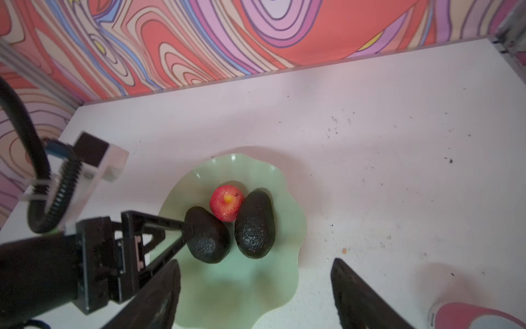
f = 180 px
Starting at the red apple in the picture, would you move down or up to reach the fruit bowl at column 233, row 290?

down

Is the red apple positioned to the left of the end effector? Write 1 for yes and 0 for no.

1

If the goal is clearance from the fruit bowl at column 233, row 290, is the correct sideways move for the gripper right or left?

right

Quick check: if the gripper pushes 5 in straight ahead, do the fingertips go beyond the fruit bowl at column 233, row 290? Write 1 for yes and 0 for no.

1

After a forward step of 10 in, would the gripper's fingertips sit beyond the red apple? Write 1 for yes and 0 for no.

1

